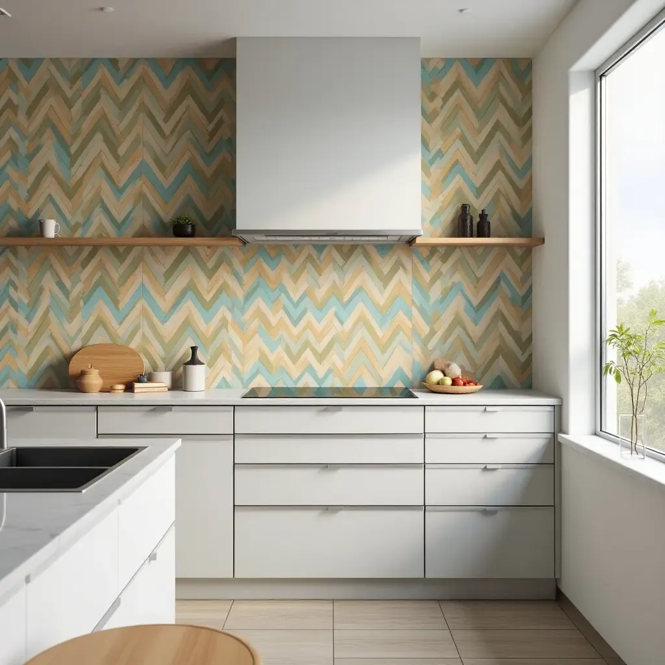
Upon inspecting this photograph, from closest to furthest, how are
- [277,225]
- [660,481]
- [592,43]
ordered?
[660,481] → [592,43] → [277,225]

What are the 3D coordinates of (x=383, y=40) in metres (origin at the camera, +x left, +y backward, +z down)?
(-0.25, -3.40, -1.44)

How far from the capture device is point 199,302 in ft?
12.4

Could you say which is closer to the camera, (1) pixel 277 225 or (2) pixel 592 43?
(2) pixel 592 43

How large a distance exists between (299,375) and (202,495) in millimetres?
858

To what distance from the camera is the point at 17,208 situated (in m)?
3.78

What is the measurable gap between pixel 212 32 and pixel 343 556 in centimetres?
259

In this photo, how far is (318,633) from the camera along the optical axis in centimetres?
292

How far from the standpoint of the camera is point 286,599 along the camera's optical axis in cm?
330

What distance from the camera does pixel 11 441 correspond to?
2092 mm

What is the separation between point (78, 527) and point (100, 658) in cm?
26

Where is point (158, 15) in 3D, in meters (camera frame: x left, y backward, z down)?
(0.80, -3.17, -1.46)

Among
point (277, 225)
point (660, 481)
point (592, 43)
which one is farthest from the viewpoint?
point (277, 225)

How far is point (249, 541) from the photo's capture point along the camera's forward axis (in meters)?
3.25

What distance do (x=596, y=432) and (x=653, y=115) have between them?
1.38 metres

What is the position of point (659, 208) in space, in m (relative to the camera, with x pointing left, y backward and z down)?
(-1.19, -2.51, -0.45)

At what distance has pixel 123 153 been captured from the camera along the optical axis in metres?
3.78

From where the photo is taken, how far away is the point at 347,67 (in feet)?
11.2

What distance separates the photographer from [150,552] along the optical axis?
1.96 metres

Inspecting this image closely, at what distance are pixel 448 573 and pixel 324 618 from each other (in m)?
0.62

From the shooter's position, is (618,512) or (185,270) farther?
(185,270)

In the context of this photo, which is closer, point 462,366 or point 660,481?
point 660,481

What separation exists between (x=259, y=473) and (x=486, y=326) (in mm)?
1465
